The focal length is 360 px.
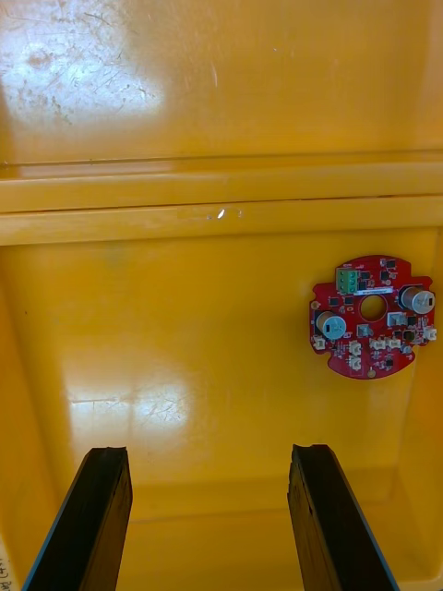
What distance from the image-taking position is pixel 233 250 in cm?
24.4

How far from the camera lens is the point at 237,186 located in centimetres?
16.9

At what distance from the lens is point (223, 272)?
0.249 meters

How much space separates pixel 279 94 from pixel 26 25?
0.146m

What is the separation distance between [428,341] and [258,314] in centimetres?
12.3

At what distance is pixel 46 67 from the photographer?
0.668 ft

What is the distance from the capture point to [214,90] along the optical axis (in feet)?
0.696

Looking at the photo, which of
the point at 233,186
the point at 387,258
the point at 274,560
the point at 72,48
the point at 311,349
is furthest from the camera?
the point at 274,560

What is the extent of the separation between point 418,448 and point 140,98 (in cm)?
32.9

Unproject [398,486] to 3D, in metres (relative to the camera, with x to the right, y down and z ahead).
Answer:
(0.166, 0.179, 0.322)

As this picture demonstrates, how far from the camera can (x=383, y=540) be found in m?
0.308

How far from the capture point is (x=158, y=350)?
0.876 ft

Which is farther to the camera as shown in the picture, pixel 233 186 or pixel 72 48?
pixel 72 48

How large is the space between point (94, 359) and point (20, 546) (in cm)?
14.9

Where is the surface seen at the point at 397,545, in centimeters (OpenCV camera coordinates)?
(15.6, 21.8, 30.2)

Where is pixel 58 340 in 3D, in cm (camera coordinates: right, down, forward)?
(-11.1, 3.9, 26.0)

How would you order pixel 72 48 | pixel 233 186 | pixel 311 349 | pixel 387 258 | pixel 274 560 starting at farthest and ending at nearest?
pixel 274 560, pixel 311 349, pixel 387 258, pixel 72 48, pixel 233 186

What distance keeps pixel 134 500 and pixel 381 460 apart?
0.221 metres

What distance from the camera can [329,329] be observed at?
24.1 cm

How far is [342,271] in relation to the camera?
9.74 inches

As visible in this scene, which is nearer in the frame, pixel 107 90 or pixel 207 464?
pixel 107 90

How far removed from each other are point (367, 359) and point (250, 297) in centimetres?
9.7

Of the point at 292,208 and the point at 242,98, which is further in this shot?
the point at 242,98
